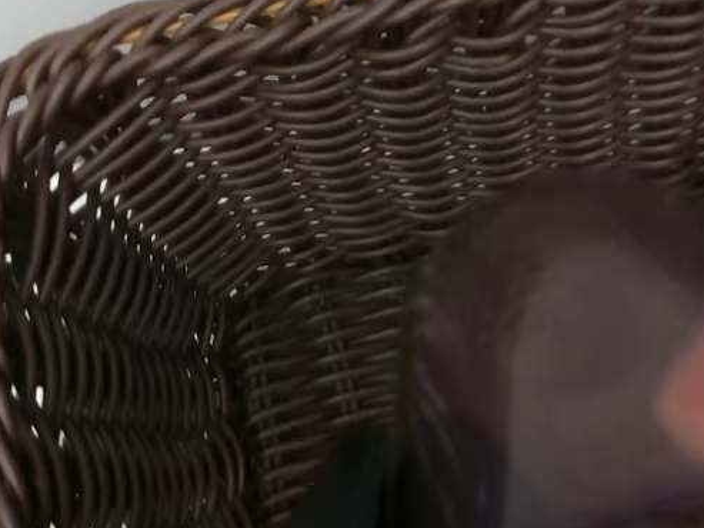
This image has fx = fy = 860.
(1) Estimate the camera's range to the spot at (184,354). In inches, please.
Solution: 9.1
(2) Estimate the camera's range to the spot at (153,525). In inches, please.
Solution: 7.8
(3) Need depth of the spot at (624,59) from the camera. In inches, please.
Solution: 7.7
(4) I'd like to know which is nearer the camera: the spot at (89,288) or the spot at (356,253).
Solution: spot at (89,288)
